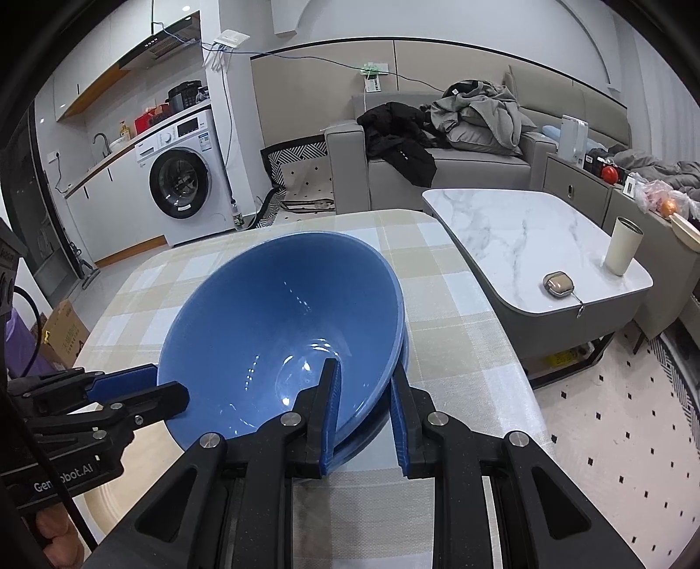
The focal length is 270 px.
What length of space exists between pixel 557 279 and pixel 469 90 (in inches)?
63.66

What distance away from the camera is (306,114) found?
5.642ft

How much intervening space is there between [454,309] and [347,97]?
2.09 m

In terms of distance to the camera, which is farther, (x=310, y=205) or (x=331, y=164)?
(x=310, y=205)

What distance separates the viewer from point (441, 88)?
5.201ft

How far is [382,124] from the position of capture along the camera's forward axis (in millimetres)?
1258

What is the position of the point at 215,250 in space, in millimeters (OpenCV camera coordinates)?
(-318, -111, 513)

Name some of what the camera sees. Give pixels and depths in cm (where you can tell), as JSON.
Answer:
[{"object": "small case", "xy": [556, 285], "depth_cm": 44.6}, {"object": "grey sofa", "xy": [460, 162], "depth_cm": 132.9}, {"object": "washing machine", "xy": [180, 184], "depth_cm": 153.0}, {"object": "marble coffee table", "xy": [503, 228], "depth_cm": 66.5}, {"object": "cream cup", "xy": [621, 247]}, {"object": "beige ribbed plate", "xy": [114, 495]}]

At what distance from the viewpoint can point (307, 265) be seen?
0.22 meters

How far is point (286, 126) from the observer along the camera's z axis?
5.810 ft

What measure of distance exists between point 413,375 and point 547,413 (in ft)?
2.27

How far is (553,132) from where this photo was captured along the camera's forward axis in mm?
1497

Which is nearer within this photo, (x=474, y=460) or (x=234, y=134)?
(x=474, y=460)

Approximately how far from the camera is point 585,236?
2.078ft

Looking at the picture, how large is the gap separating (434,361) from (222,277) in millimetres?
224

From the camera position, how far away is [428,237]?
1.501 feet

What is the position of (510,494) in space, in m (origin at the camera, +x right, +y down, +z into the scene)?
(0.042, 0.054, 0.052)

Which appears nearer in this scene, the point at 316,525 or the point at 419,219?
the point at 316,525
